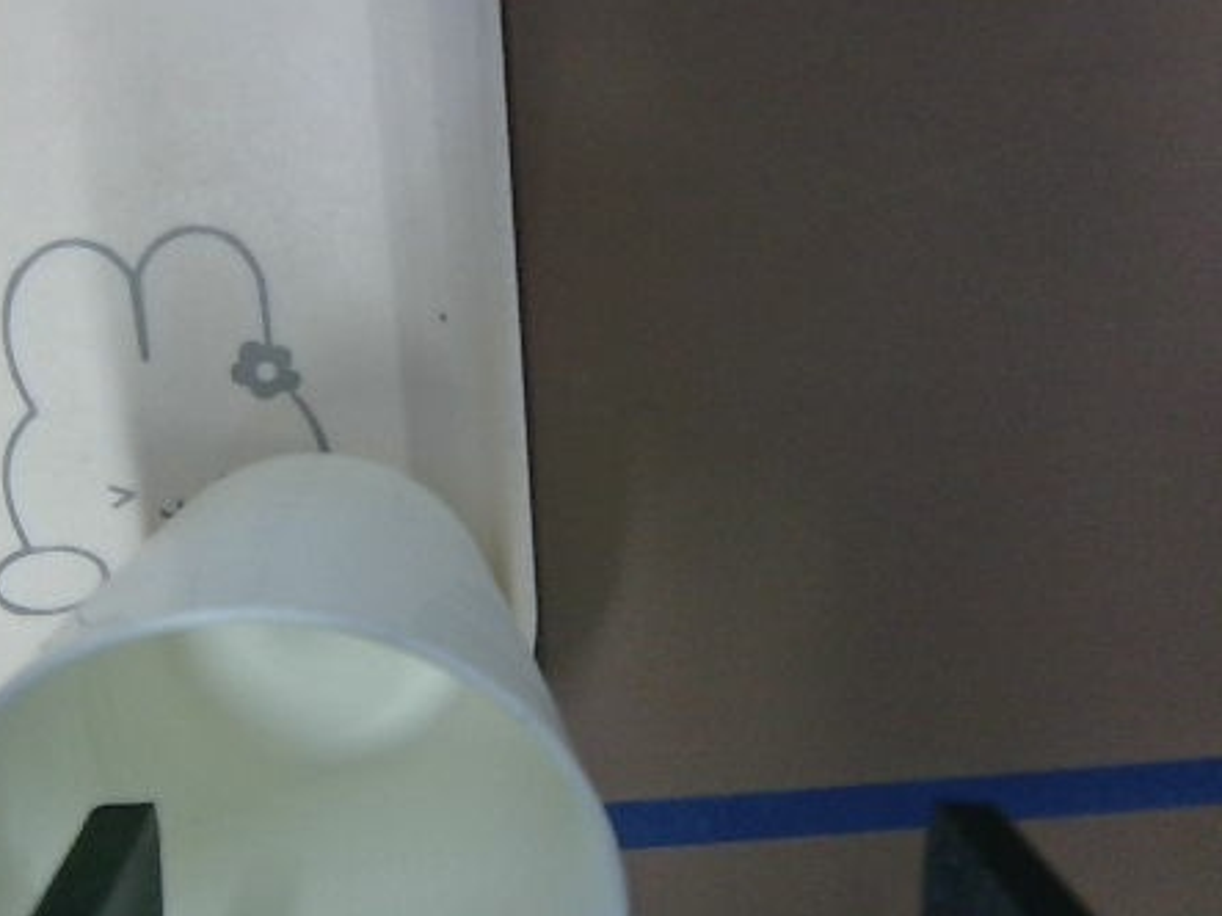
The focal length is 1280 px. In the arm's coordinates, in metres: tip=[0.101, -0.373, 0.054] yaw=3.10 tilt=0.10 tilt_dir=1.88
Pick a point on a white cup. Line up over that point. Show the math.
White cup: at (304, 671)
Going straight down, the gripper lands at: (555, 831)
Gap right in the image ~ -0.037 m
Gap up in the image ~ -0.005 m, ignoring height (the point only appears above the landing spot because of the viewpoint)
Image right, in the arm's axes = (cos(yaw), sin(yaw)) = (cos(3.10), sin(3.10)) = (-0.999, 0.042)
Image up, in the arm's axes = (-sin(yaw), cos(yaw)) = (-0.042, -0.999)
Move = gap right * image right + gap up * image up = -0.037 * (-0.999, 0.042) + (-0.005) * (-0.042, -0.999) = (0.037, 0.003) m
Target = tip + move = (0.101, -0.373) + (0.037, 0.003) = (0.138, -0.370) m
Length of the move = sqrt(0.037**2 + 0.003**2) = 0.037 m
Lined up to begin with (within 0.02 m)? 0.037 >= 0.02, so no
